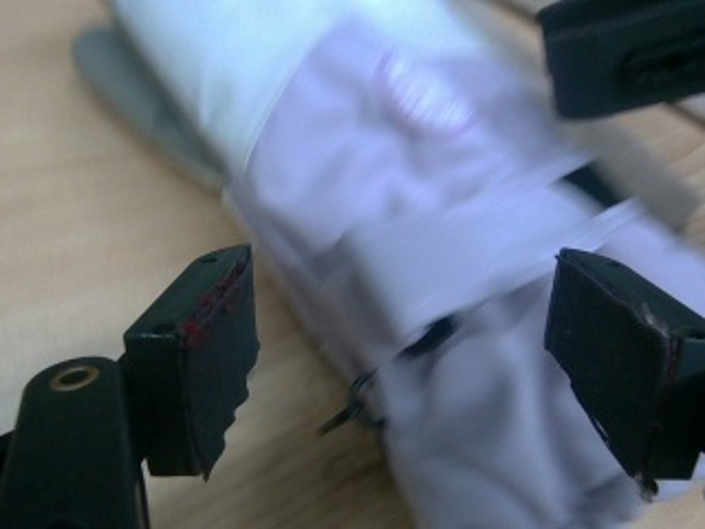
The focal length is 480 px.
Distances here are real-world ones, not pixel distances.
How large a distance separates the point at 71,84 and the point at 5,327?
110mm

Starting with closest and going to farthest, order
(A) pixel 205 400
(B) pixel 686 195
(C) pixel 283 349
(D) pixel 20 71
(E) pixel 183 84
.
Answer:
(A) pixel 205 400, (E) pixel 183 84, (C) pixel 283 349, (D) pixel 20 71, (B) pixel 686 195

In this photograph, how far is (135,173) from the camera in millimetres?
185

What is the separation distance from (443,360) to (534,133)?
3.13 inches

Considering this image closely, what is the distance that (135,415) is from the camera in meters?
0.068

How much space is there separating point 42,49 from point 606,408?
9.72 inches

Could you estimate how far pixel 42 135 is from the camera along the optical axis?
18.4 centimetres

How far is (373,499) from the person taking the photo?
144 millimetres

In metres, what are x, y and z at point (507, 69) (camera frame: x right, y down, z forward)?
(0.053, -0.066, 0.162)

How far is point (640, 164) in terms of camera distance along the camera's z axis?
0.264 meters

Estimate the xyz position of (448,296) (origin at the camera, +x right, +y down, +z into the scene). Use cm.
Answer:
(2.0, 0.7, 9.9)

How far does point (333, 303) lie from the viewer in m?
0.119

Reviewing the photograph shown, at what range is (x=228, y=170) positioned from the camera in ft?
0.443

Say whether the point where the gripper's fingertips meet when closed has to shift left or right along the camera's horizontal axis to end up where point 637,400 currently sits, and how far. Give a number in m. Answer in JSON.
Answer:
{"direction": "right", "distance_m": 0.032}

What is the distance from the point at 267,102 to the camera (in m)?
0.128

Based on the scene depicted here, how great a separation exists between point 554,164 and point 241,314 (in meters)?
0.103

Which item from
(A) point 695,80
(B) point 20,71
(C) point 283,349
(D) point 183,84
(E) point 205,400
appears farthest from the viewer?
(B) point 20,71

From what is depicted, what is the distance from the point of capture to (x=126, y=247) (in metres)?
0.168

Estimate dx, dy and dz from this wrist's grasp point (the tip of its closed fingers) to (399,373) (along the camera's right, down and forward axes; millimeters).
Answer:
(0, 18, 0)

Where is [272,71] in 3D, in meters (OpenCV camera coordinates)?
(-0.022, -0.052, 0.129)

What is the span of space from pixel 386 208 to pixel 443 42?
0.070 meters

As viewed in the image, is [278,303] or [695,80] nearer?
[695,80]

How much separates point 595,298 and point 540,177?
63 mm

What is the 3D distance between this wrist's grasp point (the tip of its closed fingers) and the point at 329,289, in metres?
0.018

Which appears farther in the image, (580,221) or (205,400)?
(580,221)

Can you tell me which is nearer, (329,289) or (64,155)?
(329,289)

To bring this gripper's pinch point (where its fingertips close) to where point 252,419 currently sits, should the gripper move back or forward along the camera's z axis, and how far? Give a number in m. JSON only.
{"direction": "forward", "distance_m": 0.034}
